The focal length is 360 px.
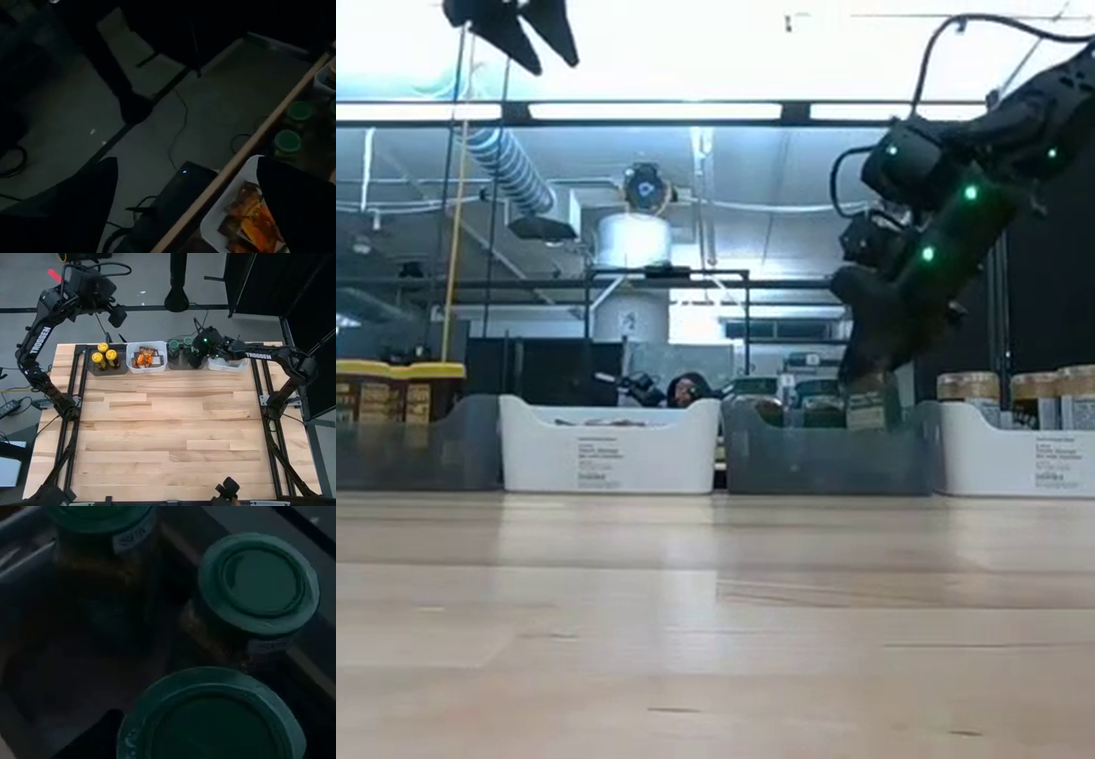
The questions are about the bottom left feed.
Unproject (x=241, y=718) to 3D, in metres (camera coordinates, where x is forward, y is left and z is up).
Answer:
(0.081, -0.017, -0.020)

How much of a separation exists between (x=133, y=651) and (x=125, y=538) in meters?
0.097

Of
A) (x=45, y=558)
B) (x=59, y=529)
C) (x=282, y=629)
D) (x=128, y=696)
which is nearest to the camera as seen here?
(x=282, y=629)

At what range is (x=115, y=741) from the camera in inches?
3.23

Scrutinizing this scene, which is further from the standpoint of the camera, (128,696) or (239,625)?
(128,696)

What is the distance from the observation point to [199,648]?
14.5 cm

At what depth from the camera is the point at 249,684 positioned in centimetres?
8.6

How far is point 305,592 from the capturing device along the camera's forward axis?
0.420 feet

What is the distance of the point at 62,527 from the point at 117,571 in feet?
0.088

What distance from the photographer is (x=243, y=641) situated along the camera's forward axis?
0.125 m

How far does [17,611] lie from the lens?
198 mm

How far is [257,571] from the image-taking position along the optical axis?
13.1 centimetres

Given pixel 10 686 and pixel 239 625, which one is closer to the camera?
pixel 239 625

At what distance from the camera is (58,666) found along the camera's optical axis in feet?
0.742

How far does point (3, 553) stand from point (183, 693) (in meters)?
0.136

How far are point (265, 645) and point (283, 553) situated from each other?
37mm

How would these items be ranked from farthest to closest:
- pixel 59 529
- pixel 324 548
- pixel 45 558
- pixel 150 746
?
1. pixel 324 548
2. pixel 45 558
3. pixel 59 529
4. pixel 150 746

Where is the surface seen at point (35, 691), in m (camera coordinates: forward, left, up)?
(0.218, 0.082, -0.036)

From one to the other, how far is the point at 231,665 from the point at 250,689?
5.3cm

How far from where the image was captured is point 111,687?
223 millimetres

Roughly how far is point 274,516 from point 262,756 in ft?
5.311

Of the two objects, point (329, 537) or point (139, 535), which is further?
point (329, 537)

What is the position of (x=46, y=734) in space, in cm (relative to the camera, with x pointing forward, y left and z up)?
(20.7, 7.2, -6.0)
